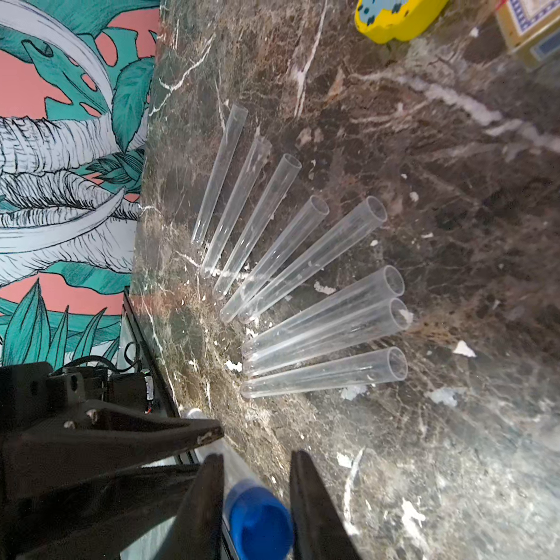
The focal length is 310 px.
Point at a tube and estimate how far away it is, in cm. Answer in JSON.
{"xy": [238, 113], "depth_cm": 29.3}
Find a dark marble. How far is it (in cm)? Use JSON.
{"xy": [540, 236], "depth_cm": 11.4}
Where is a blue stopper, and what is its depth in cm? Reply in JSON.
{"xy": [260, 521], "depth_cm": 8.1}
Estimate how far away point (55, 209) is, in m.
0.623
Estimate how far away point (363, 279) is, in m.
0.173
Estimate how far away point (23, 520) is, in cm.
11.5
